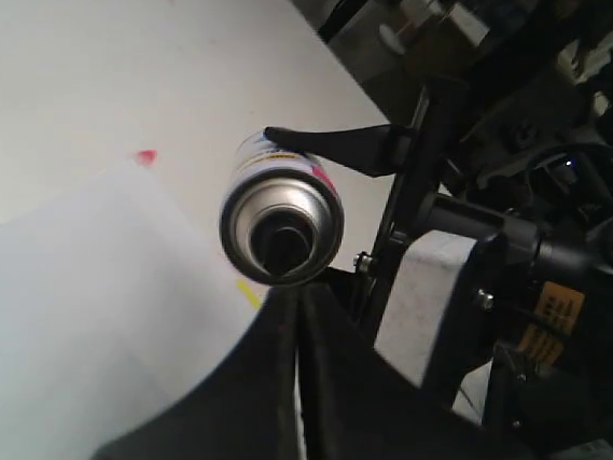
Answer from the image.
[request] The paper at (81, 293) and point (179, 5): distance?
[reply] 16.0 inches
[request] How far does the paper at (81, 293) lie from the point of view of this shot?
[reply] 13.6 inches
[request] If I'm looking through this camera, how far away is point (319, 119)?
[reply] 27.4 inches
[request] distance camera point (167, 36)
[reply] 22.2 inches
